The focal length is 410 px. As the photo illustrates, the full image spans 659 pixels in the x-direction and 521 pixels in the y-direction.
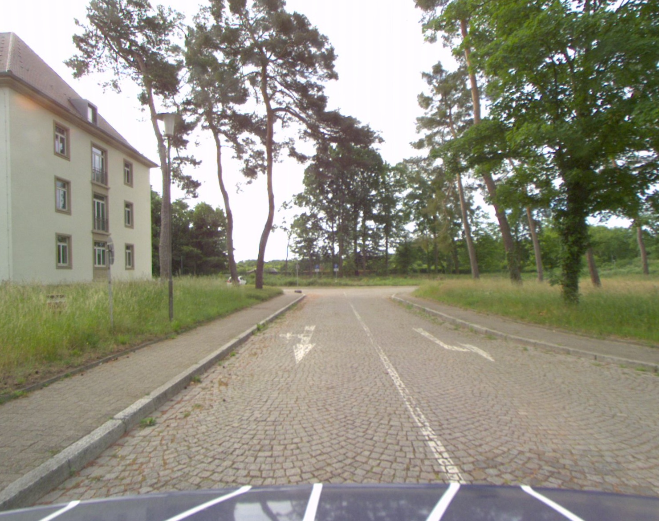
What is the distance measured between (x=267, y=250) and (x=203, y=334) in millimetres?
17591

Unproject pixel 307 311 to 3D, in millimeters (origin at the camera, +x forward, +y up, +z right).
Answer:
(18397, -2351, -1095)

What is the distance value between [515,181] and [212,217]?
6993 centimetres

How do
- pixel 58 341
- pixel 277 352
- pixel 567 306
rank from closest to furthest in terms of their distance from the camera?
pixel 58 341 < pixel 277 352 < pixel 567 306

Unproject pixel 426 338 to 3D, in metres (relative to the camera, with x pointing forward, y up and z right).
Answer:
(10.31, -2.01, 2.44)

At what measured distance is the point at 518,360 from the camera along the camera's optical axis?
26.0ft

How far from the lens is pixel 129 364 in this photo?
23.0 ft

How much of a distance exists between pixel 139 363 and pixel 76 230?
24.0 m

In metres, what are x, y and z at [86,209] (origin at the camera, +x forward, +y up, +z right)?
(27.76, 3.48, -16.88)

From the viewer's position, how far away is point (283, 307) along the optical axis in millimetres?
19557

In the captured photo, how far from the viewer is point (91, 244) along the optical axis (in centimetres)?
2818

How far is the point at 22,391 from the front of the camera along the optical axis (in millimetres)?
5014

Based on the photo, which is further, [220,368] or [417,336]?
[417,336]

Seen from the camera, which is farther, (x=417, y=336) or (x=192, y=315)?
(x=192, y=315)

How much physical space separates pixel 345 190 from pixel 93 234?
56.7 metres

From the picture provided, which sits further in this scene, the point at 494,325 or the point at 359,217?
the point at 359,217

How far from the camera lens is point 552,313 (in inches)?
430

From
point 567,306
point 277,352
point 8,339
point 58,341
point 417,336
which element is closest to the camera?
point 8,339

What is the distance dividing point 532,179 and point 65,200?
26847 mm

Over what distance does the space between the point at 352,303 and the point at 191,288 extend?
928cm

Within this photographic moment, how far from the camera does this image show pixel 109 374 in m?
6.28

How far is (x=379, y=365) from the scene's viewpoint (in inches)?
279

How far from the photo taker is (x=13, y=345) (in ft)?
19.5
